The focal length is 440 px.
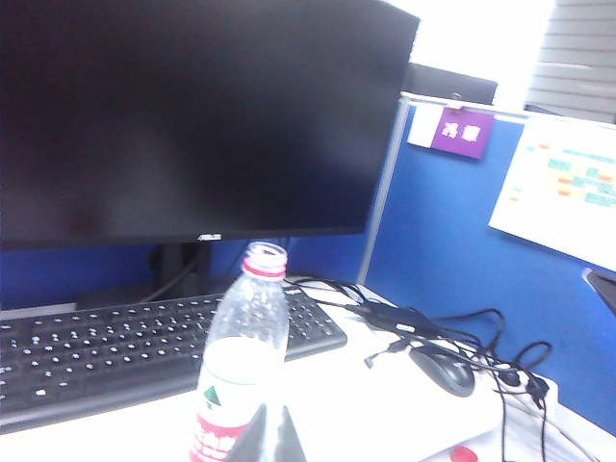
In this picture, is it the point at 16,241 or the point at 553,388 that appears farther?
the point at 553,388

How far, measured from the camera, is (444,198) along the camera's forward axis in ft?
2.882

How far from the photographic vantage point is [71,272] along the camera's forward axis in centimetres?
62.4

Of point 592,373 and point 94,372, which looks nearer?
point 94,372

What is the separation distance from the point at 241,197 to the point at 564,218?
0.506 m

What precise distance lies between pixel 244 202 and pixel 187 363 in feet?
0.736

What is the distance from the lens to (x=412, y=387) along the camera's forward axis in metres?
0.578

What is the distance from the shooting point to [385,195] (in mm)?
1003

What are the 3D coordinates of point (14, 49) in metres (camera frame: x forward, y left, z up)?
(0.380, 0.262, 0.159)

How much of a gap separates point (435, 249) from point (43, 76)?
28.53 inches

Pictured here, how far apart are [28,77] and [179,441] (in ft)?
1.202

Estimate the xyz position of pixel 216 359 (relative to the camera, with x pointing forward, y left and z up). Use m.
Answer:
(0.329, 0.075, -0.096)

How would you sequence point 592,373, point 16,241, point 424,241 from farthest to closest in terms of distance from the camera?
point 424,241 → point 592,373 → point 16,241

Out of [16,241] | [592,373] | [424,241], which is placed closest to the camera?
[16,241]

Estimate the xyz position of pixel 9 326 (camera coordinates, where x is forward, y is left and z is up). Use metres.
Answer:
(0.477, 0.335, -0.103)

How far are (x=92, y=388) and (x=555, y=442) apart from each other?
0.603m

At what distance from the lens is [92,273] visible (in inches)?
25.33

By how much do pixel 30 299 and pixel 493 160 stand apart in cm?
77.0

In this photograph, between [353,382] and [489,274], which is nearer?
[353,382]

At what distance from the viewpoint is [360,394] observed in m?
0.543

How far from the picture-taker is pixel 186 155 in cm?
52.3

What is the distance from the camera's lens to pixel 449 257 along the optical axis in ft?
2.855

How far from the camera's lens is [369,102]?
0.685 metres
